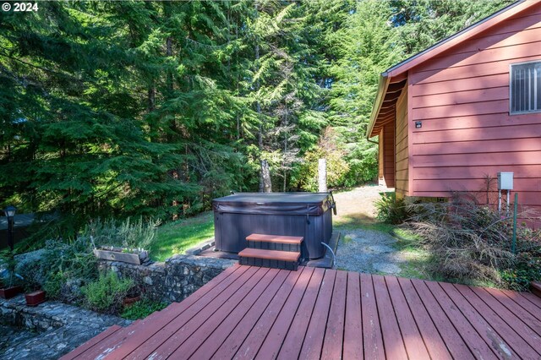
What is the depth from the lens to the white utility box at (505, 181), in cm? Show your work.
Opposite edges: (505, 171), (505, 190)
Physical size across the line of sight: about 25.9 cm
Apparent size = 190 - 171 = 19 px
Focal length: about 230 px
Distance from the camera = focal length * physical size / apparent size = 230 * 25.9 / 19 = 313.5 cm
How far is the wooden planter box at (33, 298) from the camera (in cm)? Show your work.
Opposite edges: (25, 297), (45, 297)
Physical size across the line of sight: about 34.0 cm
Apparent size = 45 - 25 = 20 px
Distance from the camera = focal length * physical size / apparent size = 230 * 34.0 / 20 = 391.0 cm
